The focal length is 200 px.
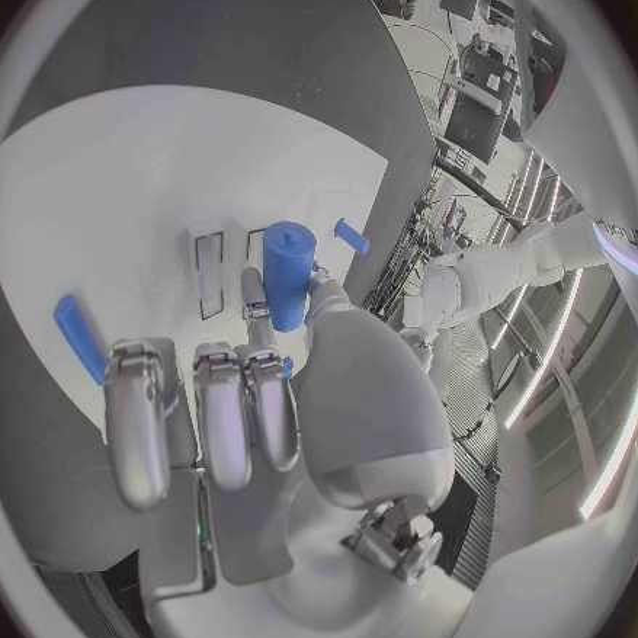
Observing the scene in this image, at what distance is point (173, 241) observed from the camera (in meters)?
0.093

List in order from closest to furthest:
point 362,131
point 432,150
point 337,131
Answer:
point 337,131 < point 362,131 < point 432,150

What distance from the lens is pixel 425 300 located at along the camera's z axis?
12.81 inches

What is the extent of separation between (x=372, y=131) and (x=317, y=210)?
0.114 m

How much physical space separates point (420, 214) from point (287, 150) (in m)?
0.617

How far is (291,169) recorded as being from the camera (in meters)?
0.136

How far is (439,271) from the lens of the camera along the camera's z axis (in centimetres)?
30.9

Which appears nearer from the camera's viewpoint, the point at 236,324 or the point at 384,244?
the point at 236,324

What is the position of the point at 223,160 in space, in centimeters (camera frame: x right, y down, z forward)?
(-5.6, -7.5, 9.2)

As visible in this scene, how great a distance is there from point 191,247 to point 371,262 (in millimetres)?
427

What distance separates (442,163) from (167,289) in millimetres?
707

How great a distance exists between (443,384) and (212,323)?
84.7 centimetres

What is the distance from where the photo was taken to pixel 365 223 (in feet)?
0.988

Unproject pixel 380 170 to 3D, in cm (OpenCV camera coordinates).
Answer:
(9.2, -17.5, 25.1)

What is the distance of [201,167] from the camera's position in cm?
8.5

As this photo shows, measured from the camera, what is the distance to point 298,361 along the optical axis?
1.369 ft

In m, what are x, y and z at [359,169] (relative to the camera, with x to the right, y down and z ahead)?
(0.051, -0.145, 0.209)

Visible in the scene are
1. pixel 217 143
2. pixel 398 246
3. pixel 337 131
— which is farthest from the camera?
pixel 398 246

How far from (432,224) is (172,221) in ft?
3.212

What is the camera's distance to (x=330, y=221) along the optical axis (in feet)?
0.710

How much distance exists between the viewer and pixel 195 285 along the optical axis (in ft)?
0.368

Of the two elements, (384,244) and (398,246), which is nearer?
(384,244)

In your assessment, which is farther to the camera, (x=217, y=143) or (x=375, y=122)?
(x=375, y=122)
